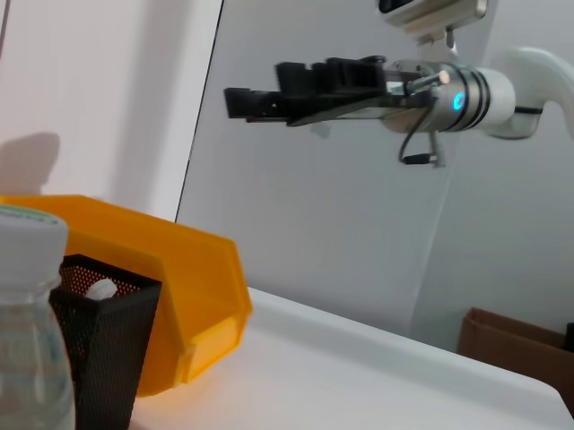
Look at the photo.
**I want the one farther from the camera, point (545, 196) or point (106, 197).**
point (545, 196)

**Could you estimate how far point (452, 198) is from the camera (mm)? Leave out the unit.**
2780

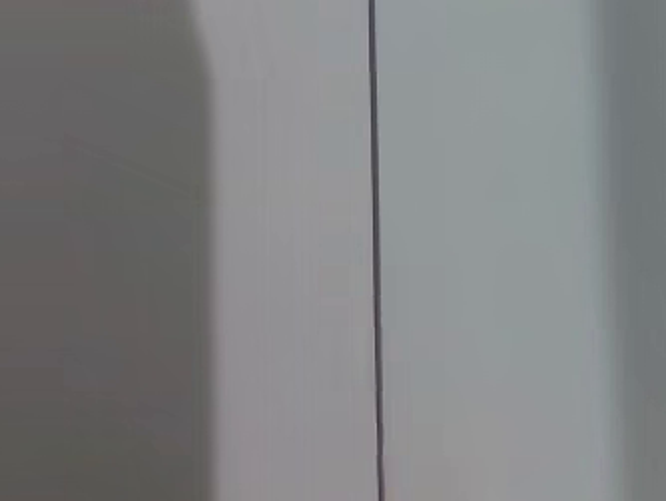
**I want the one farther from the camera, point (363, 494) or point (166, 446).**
point (363, 494)

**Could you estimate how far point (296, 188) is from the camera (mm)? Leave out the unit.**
534

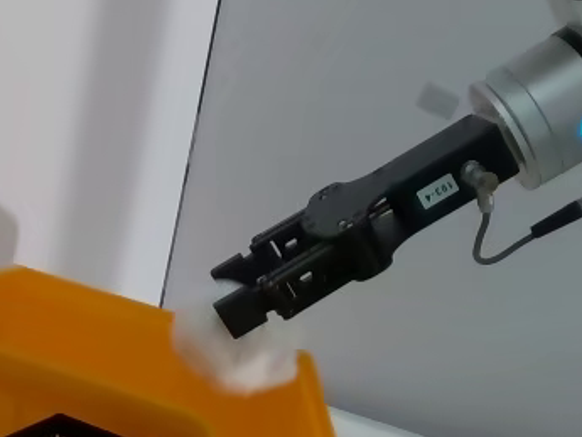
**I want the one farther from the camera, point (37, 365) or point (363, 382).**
point (363, 382)

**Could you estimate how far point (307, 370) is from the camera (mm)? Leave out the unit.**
535

